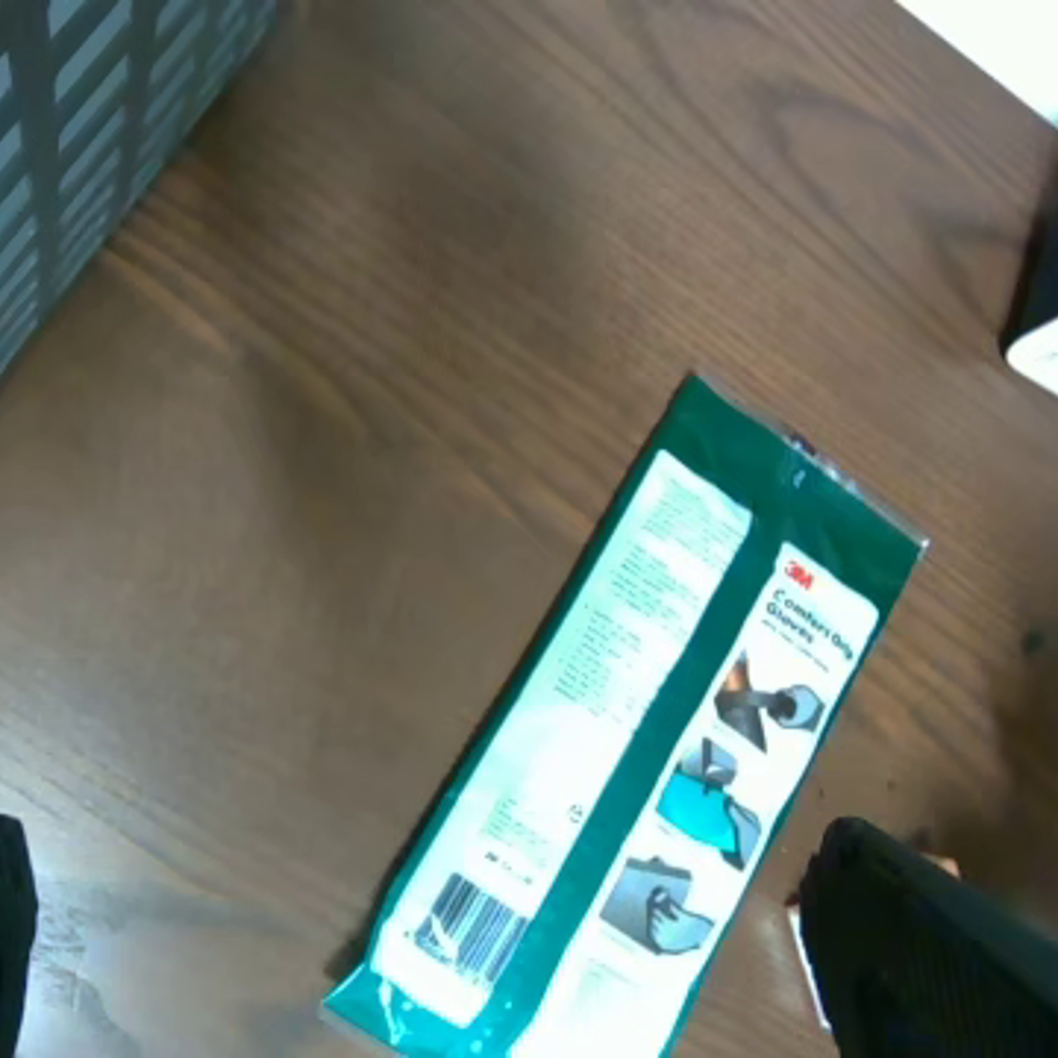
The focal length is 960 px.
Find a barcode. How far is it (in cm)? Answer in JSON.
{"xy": [471, 927], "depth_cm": 36.0}
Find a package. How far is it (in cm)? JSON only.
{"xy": [577, 871], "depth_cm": 37.3}
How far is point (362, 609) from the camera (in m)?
0.377
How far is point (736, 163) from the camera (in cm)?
45.1
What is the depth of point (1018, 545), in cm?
47.3
